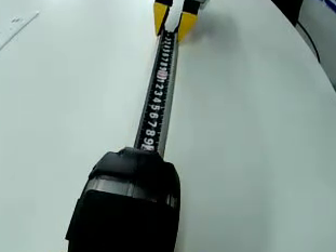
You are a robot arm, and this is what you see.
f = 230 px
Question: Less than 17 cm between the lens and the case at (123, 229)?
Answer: Yes

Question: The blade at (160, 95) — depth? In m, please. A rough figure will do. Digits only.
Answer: 0.23

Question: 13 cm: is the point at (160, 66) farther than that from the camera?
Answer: Yes

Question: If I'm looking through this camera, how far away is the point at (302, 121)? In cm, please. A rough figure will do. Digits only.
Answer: 26

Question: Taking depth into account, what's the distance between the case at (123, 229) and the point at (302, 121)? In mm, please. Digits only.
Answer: 269

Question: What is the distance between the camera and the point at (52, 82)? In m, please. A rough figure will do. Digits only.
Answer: 0.24

